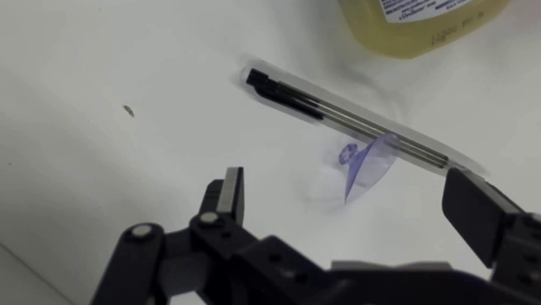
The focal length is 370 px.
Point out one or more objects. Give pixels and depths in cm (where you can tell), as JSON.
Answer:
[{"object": "suction cup", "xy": [369, 166], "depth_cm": 21.1}, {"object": "clear-bodied pen", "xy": [356, 120]}]

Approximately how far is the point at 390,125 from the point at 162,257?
14.5 centimetres

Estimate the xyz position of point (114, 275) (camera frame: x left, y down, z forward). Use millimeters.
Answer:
(38, 30, 91)

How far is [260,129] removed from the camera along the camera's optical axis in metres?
0.202

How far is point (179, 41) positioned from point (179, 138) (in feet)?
0.171

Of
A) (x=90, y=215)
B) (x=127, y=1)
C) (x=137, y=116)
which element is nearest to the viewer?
(x=127, y=1)

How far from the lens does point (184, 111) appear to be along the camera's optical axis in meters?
0.198

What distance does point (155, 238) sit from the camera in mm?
107

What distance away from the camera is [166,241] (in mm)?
112

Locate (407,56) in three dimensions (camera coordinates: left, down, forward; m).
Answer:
(-0.060, -0.042, 0.160)

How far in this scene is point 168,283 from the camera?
106 mm

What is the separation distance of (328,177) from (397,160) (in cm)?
4.0

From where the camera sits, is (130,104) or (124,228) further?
(124,228)

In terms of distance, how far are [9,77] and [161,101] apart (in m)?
0.078

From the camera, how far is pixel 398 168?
0.697ft

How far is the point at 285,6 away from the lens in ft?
0.592

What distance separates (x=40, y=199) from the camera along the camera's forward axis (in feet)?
0.699

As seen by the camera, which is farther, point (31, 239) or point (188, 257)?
point (31, 239)
